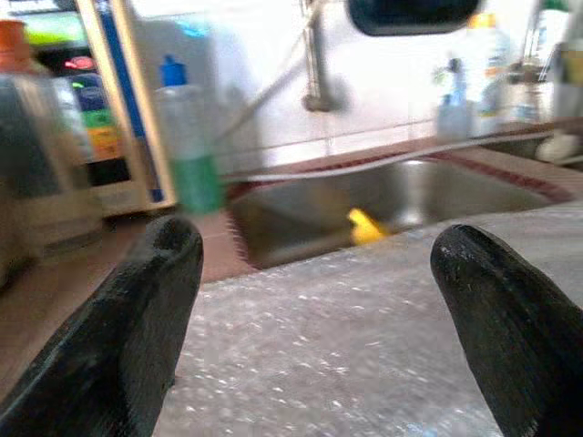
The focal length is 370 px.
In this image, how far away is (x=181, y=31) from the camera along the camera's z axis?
0.595 m

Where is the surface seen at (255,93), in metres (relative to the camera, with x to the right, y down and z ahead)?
(-0.070, -0.228, 0.654)

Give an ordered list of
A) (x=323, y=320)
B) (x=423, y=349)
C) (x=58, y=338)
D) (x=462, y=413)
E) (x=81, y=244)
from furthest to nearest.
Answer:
1. (x=81, y=244)
2. (x=323, y=320)
3. (x=423, y=349)
4. (x=462, y=413)
5. (x=58, y=338)

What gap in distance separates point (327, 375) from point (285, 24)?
599 mm

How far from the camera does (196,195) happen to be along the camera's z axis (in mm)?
505

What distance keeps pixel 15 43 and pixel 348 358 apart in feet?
1.406

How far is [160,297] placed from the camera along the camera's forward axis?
0.072 metres

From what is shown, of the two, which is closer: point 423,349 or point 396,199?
point 423,349

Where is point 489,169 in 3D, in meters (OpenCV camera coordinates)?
(0.303, -0.079, 0.566)

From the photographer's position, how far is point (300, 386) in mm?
216

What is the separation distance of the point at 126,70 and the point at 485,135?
2.164ft

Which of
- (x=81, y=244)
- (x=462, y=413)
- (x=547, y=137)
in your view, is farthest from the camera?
(x=547, y=137)

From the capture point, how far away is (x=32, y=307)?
35.1 centimetres

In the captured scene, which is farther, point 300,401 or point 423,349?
point 423,349

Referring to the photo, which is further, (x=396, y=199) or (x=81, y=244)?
(x=396, y=199)

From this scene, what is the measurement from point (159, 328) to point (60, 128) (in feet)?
1.434

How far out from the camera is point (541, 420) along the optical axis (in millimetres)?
63

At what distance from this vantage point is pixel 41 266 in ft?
1.379

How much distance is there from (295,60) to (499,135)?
1.436 ft

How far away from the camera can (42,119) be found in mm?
389

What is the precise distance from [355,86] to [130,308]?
713mm

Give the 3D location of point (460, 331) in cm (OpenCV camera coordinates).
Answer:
(4.2, 2.8, 9.1)

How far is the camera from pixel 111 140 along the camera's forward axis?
45.5 centimetres
